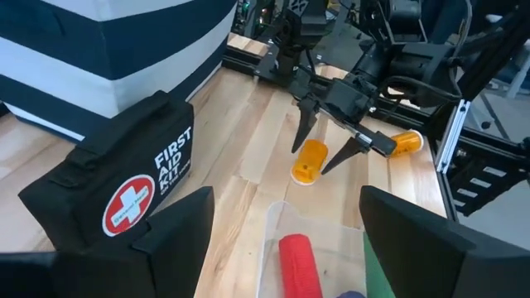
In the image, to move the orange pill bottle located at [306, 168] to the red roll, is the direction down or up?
Down
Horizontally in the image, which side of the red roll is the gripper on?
Left
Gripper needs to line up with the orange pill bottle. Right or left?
Right
